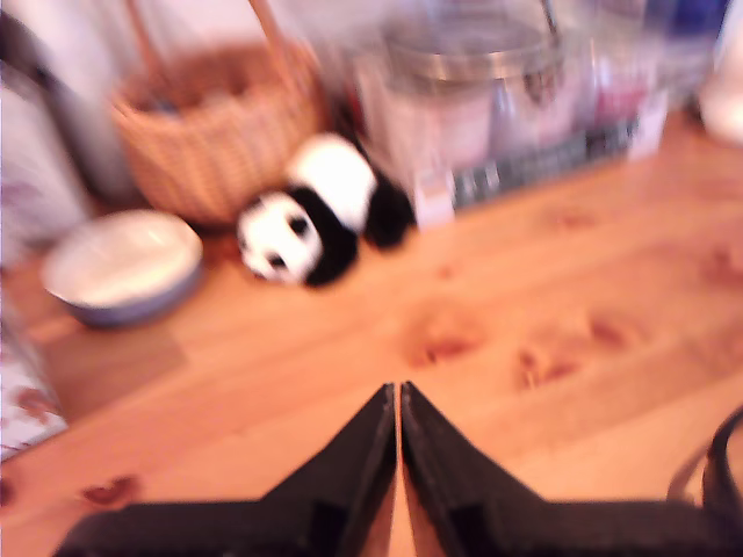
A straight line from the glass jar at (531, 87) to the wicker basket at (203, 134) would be 29.2 cm long.
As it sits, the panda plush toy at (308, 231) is 7.8 cm tall.
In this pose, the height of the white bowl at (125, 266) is 3.2 cm.
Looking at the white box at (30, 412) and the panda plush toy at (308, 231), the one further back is the panda plush toy.
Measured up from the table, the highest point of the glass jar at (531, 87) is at 12.7 cm.
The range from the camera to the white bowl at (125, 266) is 46.3 cm.
